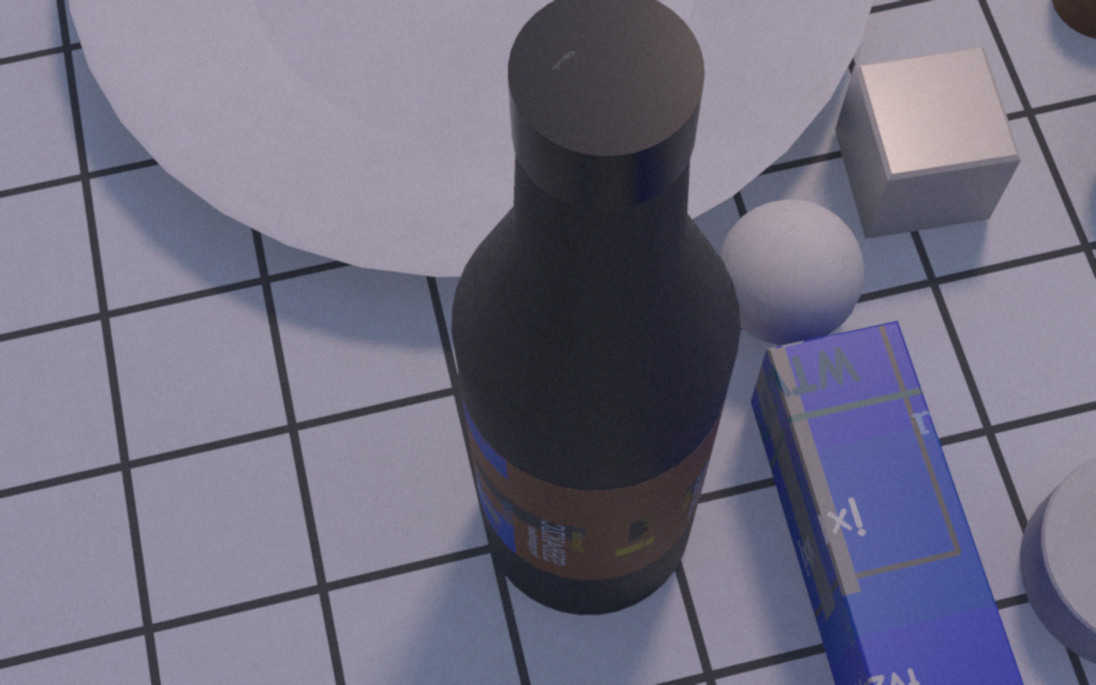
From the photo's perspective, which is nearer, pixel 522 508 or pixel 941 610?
pixel 522 508

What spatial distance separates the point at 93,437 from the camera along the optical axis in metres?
0.459

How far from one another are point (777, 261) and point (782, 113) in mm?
64

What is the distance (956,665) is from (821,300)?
107 mm

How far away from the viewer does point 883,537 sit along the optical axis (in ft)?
1.316

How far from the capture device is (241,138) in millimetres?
482

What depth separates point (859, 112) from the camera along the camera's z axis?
46.4 centimetres

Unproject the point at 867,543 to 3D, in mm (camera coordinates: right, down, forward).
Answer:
(83, 52, 401)

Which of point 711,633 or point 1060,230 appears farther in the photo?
point 1060,230

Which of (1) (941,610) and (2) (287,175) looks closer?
(1) (941,610)

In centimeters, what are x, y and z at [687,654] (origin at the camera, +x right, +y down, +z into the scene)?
(3.9, 8.7, 43.2)

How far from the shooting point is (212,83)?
0.493 m

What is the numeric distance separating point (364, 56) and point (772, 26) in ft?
0.435

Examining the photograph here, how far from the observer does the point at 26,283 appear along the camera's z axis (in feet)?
1.571

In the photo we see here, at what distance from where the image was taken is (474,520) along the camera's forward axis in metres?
0.447

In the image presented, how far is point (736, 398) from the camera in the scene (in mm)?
461

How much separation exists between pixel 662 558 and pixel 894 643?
0.062m
